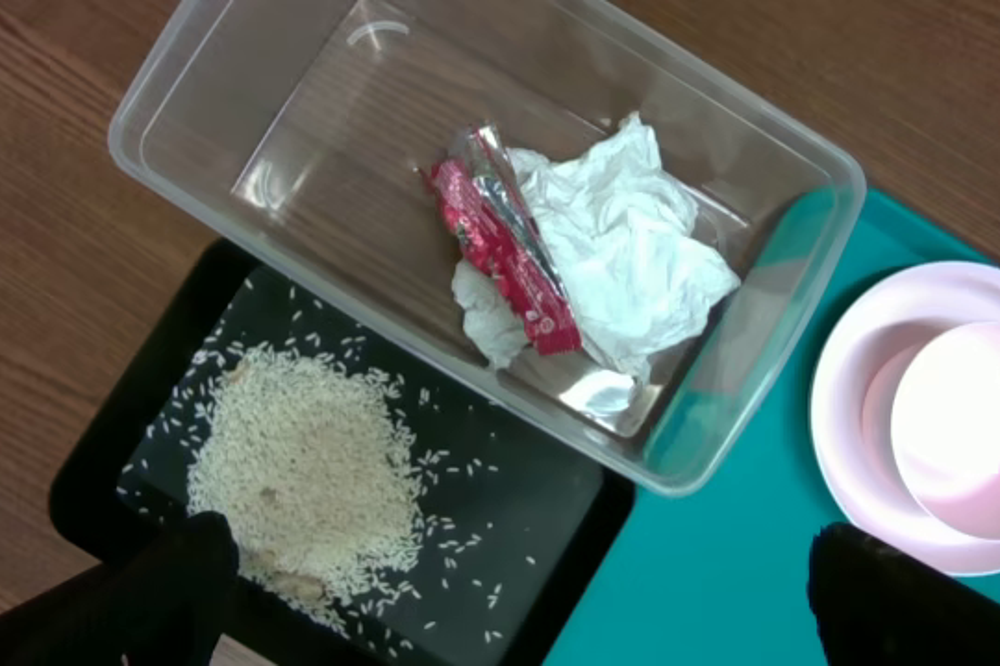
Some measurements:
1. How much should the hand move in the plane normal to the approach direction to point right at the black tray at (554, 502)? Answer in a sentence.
The sideways and vertical offset from the gripper's axis to the black tray at (554, 502) is 1.7 cm right and 17.8 cm down.
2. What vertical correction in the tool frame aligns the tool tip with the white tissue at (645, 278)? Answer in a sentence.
Move 5.1 cm down.
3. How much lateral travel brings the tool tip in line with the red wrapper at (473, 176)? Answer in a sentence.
I'd say 2.9 cm left.
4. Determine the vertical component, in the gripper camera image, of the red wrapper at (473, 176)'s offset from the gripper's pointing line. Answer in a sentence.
Move 0.7 cm up.
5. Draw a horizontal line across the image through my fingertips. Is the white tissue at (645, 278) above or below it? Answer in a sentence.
The white tissue at (645, 278) appears above the fingertips in the image.
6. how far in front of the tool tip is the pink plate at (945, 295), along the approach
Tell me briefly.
Around 27.5 cm forward.
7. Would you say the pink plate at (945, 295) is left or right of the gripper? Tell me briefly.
From what I can see, right.
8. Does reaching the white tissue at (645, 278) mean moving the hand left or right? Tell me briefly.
Looks like right.
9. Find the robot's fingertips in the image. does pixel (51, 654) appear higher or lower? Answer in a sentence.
Pixel (51, 654) is lower in the image.
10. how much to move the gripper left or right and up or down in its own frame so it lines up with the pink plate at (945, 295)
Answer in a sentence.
The gripper should go 26.1 cm right and 6.9 cm down.
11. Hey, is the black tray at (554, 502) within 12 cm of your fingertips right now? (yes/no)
No
